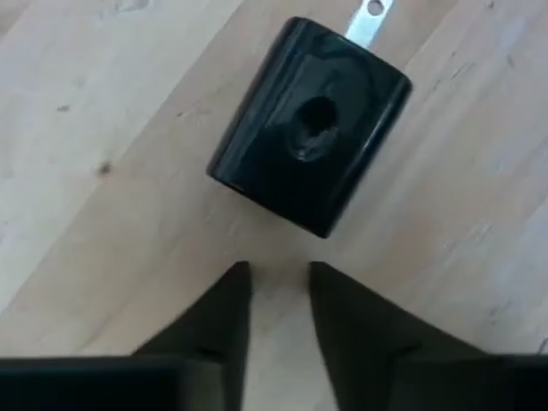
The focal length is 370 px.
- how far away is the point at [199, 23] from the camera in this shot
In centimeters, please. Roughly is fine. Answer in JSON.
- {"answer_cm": 10}
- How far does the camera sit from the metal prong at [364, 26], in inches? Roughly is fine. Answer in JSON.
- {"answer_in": 4}
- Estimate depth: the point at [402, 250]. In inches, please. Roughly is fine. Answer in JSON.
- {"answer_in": 5}
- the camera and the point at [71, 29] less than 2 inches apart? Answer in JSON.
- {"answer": false}
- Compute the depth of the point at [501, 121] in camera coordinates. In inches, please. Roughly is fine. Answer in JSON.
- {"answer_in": 5}
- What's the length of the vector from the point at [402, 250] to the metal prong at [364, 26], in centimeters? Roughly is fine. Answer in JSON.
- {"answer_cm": 7}
